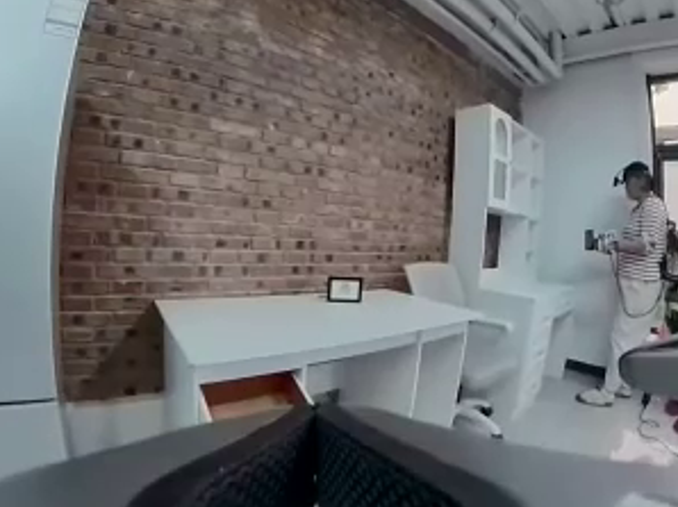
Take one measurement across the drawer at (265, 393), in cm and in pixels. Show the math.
Physical size: about 28.9 cm
Endpoints: (201, 403), (300, 388)
Apparent size = sqrt((300 - 201)^2 + (403 - 388)^2) = 100 px
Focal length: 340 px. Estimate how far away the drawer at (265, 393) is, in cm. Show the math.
Depth = focal length * physical size / apparent size = 340 * 28.9 / 100 = 98.3 cm
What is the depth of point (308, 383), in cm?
151.0
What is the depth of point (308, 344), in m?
0.90
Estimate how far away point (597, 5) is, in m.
2.01
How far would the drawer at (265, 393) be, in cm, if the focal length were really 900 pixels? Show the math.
Depth = focal length * physical size / apparent size = 900 * 28.9 / 100 = 260.1 cm
